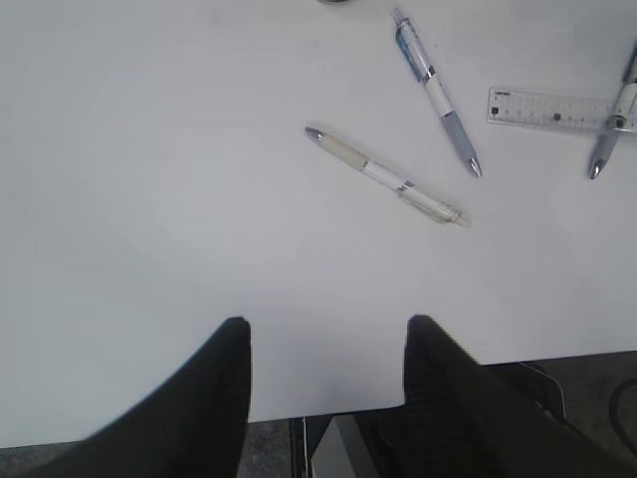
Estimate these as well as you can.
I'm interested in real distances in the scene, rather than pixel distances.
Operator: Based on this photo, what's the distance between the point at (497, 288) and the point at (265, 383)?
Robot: approx. 19.2 centimetres
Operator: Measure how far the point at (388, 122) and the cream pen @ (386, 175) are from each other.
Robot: approx. 4.5 centimetres
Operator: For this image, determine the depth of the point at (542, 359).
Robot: approx. 38.3 centimetres
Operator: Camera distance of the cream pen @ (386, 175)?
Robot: approx. 37.4 centimetres
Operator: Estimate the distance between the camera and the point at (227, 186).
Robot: approx. 36.9 centimetres
